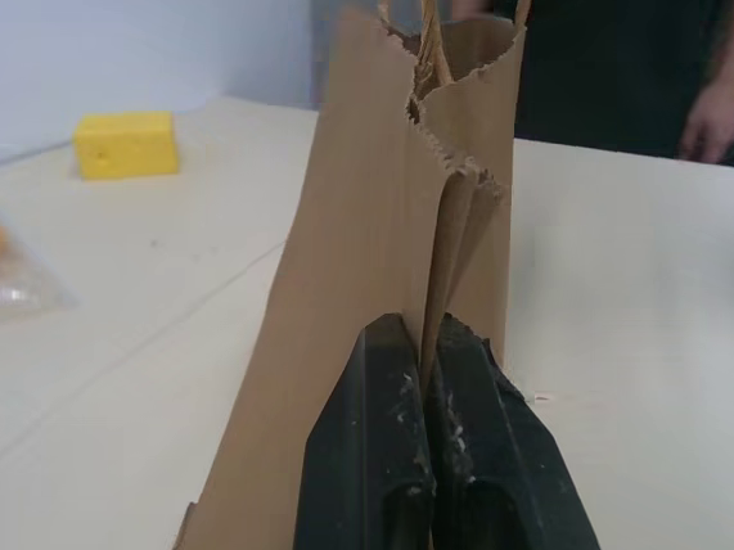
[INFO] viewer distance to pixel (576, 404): 28.7 centimeters.
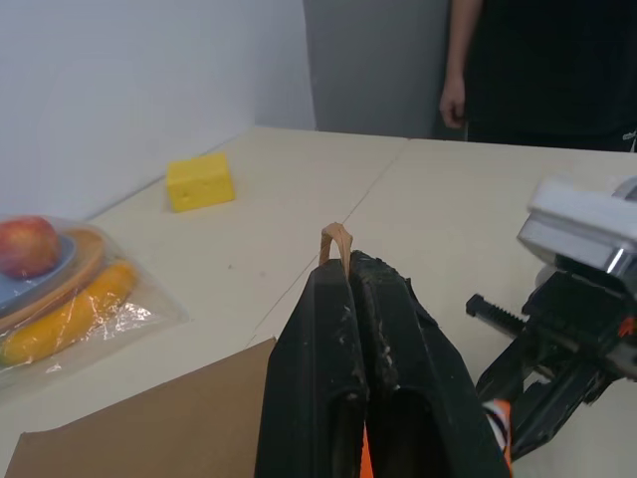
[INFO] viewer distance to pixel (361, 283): 7.7 centimeters.
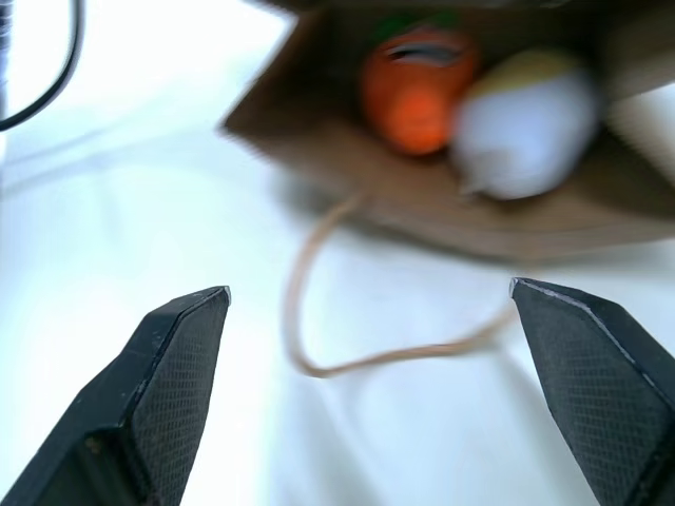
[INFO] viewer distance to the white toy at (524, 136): 17.9 centimeters.
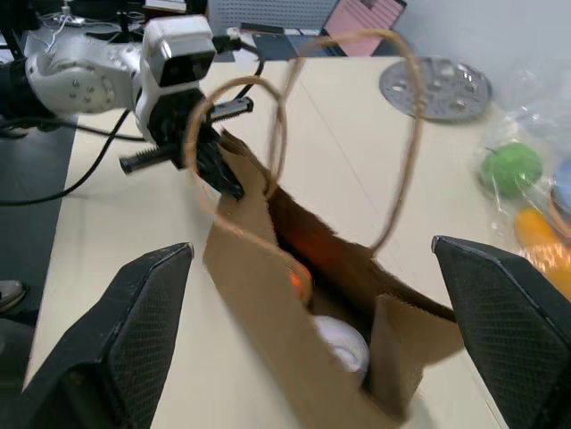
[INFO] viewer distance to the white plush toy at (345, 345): 29.6 centimeters.
